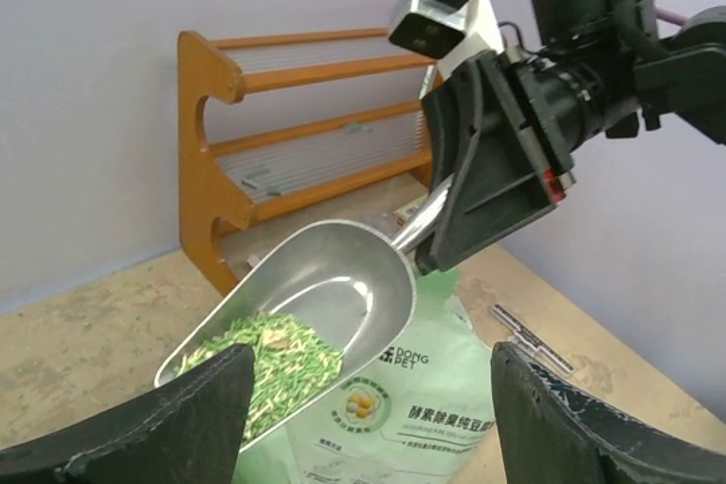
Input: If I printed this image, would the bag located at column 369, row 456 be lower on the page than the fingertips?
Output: Yes.
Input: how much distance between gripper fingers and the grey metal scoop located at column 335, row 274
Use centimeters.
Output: About 15.7 cm.
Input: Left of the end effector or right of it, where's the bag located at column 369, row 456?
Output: Left.
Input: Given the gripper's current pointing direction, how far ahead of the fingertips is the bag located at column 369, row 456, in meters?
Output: About 0.091 m.
